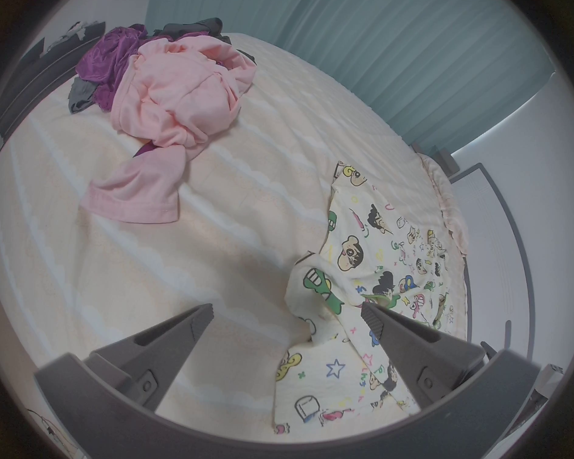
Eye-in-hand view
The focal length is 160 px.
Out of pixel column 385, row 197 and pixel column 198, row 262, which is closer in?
pixel column 198, row 262
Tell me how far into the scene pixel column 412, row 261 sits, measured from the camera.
271mm
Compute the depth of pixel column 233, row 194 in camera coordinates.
163mm
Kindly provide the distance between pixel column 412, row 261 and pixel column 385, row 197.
153mm
